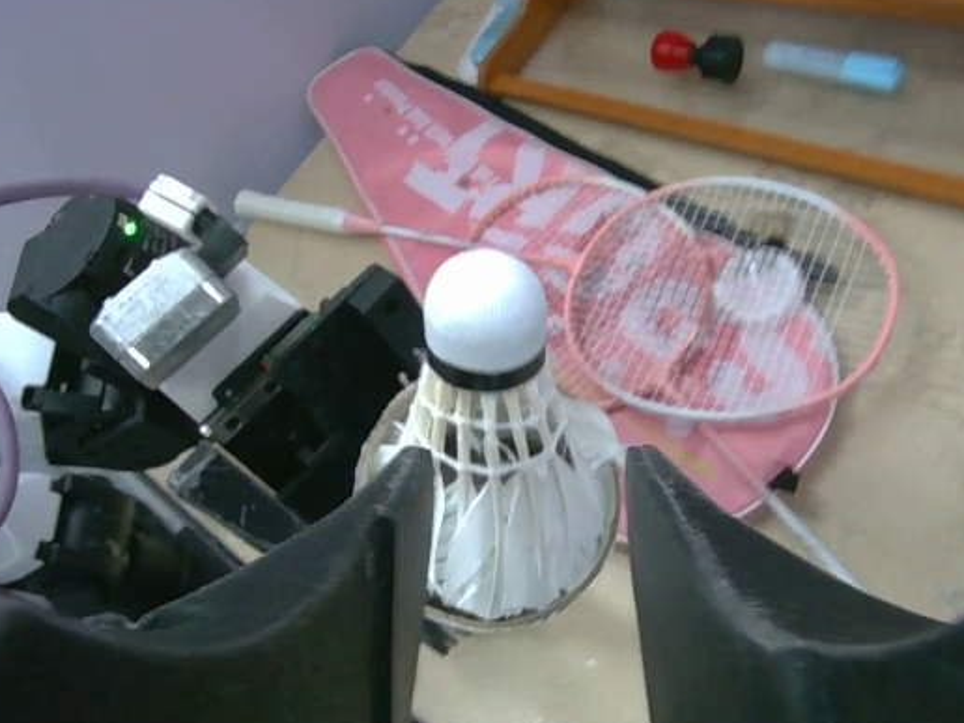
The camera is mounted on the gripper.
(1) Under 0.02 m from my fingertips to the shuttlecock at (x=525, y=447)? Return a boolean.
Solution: false
